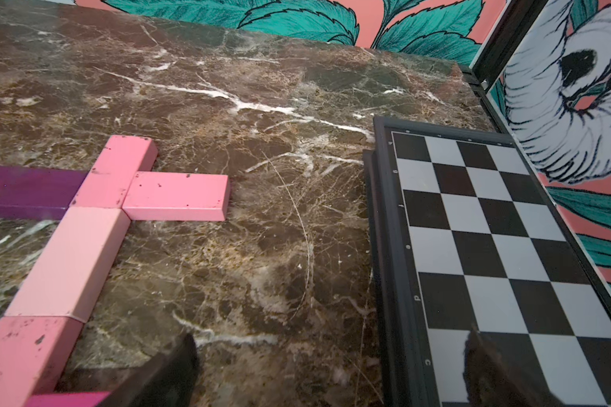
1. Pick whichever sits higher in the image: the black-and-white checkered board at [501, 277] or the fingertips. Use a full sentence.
In the image, the black-and-white checkered board at [501, 277] appears higher than the fingertips.
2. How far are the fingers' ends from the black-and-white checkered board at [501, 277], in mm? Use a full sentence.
From the fingertips, the distance to the black-and-white checkered board at [501, 277] comes to 117 millimetres.
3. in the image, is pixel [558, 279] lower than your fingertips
No.
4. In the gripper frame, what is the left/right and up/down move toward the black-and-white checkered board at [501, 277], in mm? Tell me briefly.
You'd move 100 millimetres right and 22 millimetres down.
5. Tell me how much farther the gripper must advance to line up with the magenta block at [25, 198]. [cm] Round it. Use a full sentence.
The approach depth from the fingertips to the magenta block at [25, 198] is about 8 centimetres.
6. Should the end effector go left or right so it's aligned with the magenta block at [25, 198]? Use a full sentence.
In the photo, the magenta block at [25, 198] is found to the left of the gripper.
